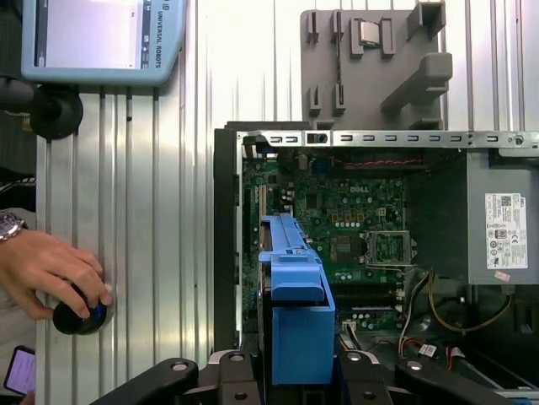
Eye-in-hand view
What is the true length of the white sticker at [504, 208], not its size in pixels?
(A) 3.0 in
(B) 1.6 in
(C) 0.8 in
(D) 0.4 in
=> (A)
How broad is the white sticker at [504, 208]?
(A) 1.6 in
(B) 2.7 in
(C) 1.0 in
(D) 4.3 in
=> (A)
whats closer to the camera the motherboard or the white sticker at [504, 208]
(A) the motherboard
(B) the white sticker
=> (B)
